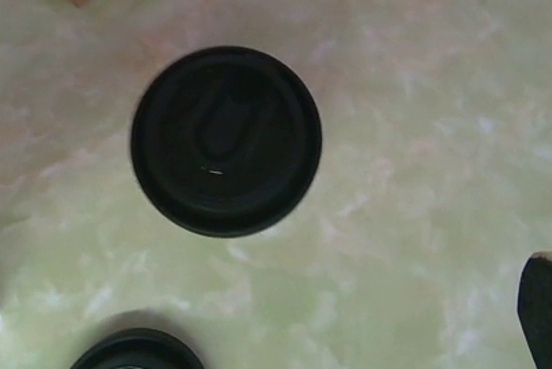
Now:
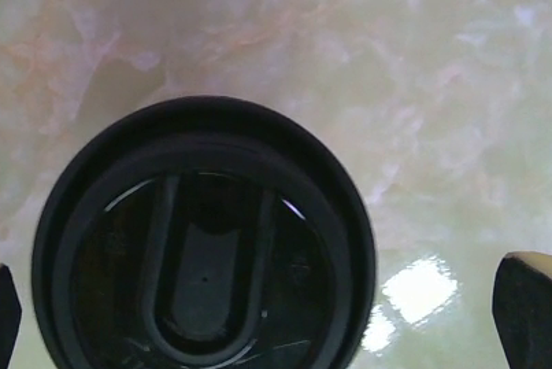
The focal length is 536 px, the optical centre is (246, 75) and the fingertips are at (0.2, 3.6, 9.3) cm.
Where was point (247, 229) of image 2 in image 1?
[255, 110]
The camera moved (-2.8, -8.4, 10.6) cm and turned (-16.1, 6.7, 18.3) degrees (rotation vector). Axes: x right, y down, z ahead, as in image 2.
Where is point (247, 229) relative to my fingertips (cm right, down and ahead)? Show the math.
Same point in image 1: (255, 110)
Lens distortion: small
Corrected for the turn = (255, 110) rotated by (16.1, -6.7, -18.3) degrees = (179, -35)
Parallax in y = -35 - 229 = -264 px
Pixels from centre = -35 - 75 = -110 px
Depth = (focal length * move down - pixels from centre * move ahead) / parallax = (536 * (-8.4) - (-110) * 10.6) / (-264) = (-4502.4 - (-1166)) / (-264) = -3336.4 / (-264) = 12.6 cm
Right of the camera = (x - centre x) * depth / focal length = (247 - 246) * 12.6 / 536 = 0.0 cm
Down from the camera = (y - centre y) * depth / focal length = (229 - 75) * 12.6 / 536 = 3.6 cm
Offset = (right, down, depth) - fingertips = (0.0, 3.6, 12.6) - (0.2, 3.6, 9.3) = (-0.2, 0.0, 3.3) cm
Is that point where the fingertips would close? no
